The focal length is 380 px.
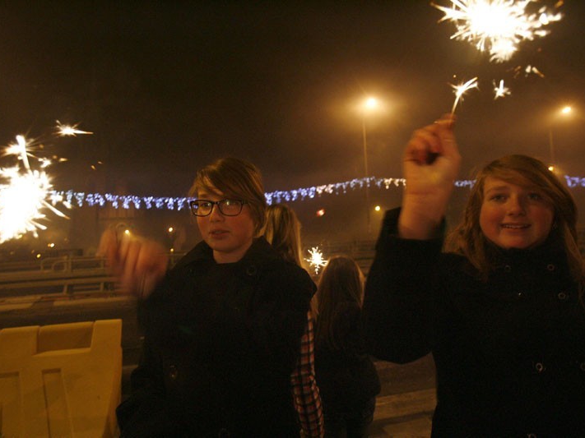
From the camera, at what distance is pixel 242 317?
1.84m

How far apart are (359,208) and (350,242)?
116ft

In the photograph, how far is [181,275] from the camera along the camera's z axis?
2.06m

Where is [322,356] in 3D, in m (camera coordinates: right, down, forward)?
(0.23, 1.06, 2.96)

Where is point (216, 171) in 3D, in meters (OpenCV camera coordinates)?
(-0.43, -0.27, 2.19)

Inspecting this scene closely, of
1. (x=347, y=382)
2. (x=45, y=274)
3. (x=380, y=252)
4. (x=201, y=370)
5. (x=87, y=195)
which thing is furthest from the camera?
(x=87, y=195)

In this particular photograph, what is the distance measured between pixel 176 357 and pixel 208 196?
851 millimetres

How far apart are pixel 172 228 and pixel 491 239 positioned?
1826 centimetres

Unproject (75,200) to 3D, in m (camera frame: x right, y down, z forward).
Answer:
(-12.70, -1.05, 22.47)

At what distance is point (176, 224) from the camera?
2662 cm

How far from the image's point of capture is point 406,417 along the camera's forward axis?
4.35 meters

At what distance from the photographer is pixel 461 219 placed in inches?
86.6

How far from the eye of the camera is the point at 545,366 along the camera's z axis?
1525 mm

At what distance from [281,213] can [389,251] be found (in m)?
1.79

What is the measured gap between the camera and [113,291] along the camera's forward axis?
41.9 ft

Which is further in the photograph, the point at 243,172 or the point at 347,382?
the point at 347,382

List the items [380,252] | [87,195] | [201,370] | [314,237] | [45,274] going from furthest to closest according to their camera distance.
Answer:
[314,237] → [87,195] → [45,274] → [201,370] → [380,252]

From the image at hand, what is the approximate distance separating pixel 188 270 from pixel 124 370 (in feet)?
8.62

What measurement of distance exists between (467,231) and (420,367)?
479 centimetres

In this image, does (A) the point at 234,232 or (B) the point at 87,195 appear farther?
(B) the point at 87,195

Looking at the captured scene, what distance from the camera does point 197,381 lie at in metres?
1.80

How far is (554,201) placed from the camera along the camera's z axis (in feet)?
6.12

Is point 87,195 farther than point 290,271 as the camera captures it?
Yes
